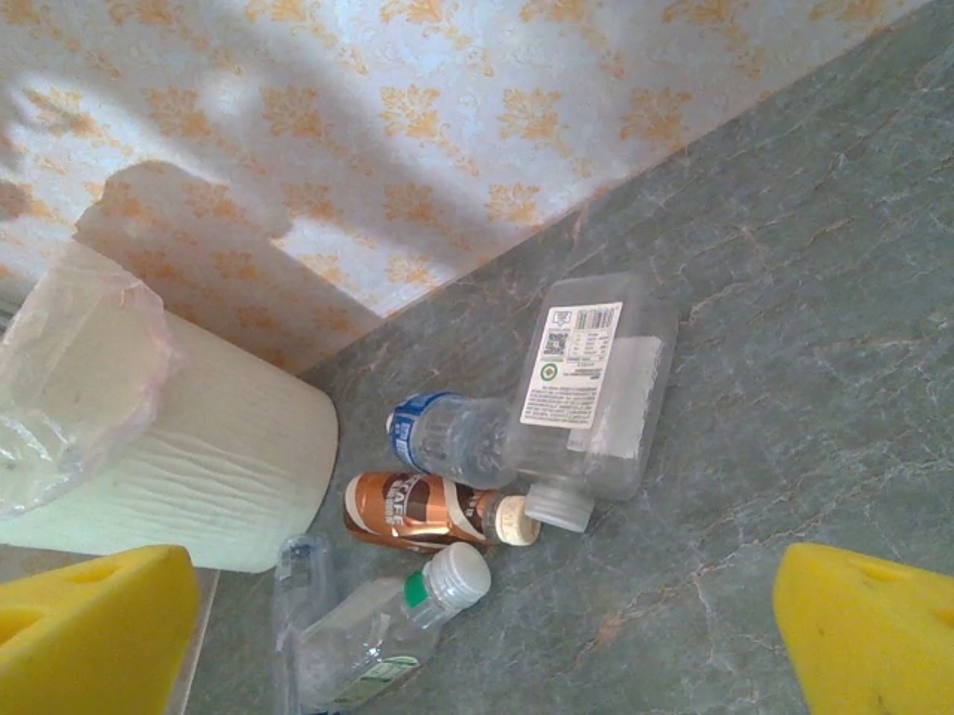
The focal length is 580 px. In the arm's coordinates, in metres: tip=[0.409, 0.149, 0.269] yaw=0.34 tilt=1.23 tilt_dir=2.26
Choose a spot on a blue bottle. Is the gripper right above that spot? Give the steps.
Blue bottle: pixel (447, 438)
Spot straight below the gripper: (902, 697)
Offset right in the picture ≈ -0.196 m
Offset up in the picture ≈ 0.162 m
Picture right, in the arm's axes = (cos(yaw), sin(yaw)) = (cos(0.34), sin(0.34)) = (0.943, 0.333)
Picture up, in the arm's axes = (-sin(yaw), cos(yaw)) = (-0.333, 0.943)
Move = offset right * picture right + offset up * picture up = -0.196 * (0.943, 0.333) + 0.162 * (-0.333, 0.943) = (-0.239, 0.087) m
Target = tip + move = (0.409, 0.149) + (-0.239, 0.087) = (0.170, 0.236) m
Distance to move = sqrt((-0.239)^2 + 0.087^2) = 0.254 m
Lined up (within 0.02 m)? 0.254 >= 0.02, so no
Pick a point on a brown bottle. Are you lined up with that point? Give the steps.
Brown bottle: pixel (410, 508)
Spot straight below the gripper: (902, 697)
Offset right in the picture ≈ -0.253 m
Offset up in the picture ≈ 0.132 m
Picture right, in the arm's axes = (cos(yaw), sin(yaw)) = (cos(0.34), sin(0.34)) = (0.943, 0.333)
Picture up, in the arm's axes = (-sin(yaw), cos(yaw)) = (-0.333, 0.943)
Move = offset right * picture right + offset up * picture up = -0.253 * (0.943, 0.333) + 0.132 * (-0.333, 0.943) = (-0.283, 0.040) m
Target = tip + move = (0.409, 0.149) + (-0.283, 0.040) = (0.126, 0.189) m
Distance to move = sqrt((-0.283)^2 + 0.040^2) = 0.286 m
Lined up (within 0.02 m)? 0.286 >= 0.02, so no
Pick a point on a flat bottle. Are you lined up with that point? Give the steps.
Flat bottle: pixel (591, 379)
Spot straight below the gripper: (902, 697)
Offset right in the picture ≈ -0.092 m
Offset up in the picture ≈ 0.172 m
Picture right, in the arm's axes = (cos(yaw), sin(yaw)) = (cos(0.34), sin(0.34)) = (0.943, 0.333)
Picture up, in the arm's axes = (-sin(yaw), cos(yaw)) = (-0.333, 0.943)
Move = offset right * picture right + offset up * picture up = -0.092 * (0.943, 0.333) + 0.172 * (-0.333, 0.943) = (-0.144, 0.132) m
Target = tip + move = (0.409, 0.149) + (-0.144, 0.132) = (0.265, 0.281) m
Distance to move = sqrt((-0.144)^2 + 0.132^2) = 0.195 m
Lined up (within 0.02 m)? 0.195 >= 0.02, so no
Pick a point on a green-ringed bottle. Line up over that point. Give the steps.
Green-ringed bottle: pixel (391, 627)
Spot straight below the gripper: (902, 697)
Offset right in the picture ≈ -0.269 m
Offset up in the picture ≈ 0.054 m
Picture right, in the arm's axes = (cos(yaw), sin(yaw)) = (cos(0.34), sin(0.34)) = (0.943, 0.333)
Picture up, in the arm's axes = (-sin(yaw), cos(yaw)) = (-0.333, 0.943)
Move = offset right * picture right + offset up * picture up = -0.269 * (0.943, 0.333) + 0.054 * (-0.333, 0.943) = (-0.272, -0.039) m
Target = tip + move = (0.409, 0.149) + (-0.272, -0.039) = (0.137, 0.110) m
Distance to move = sqrt((-0.272)^2 + (-0.039)^2) = 0.275 m
Lined up before moving (within 0.02 m)? 0.275 >= 0.02, so no
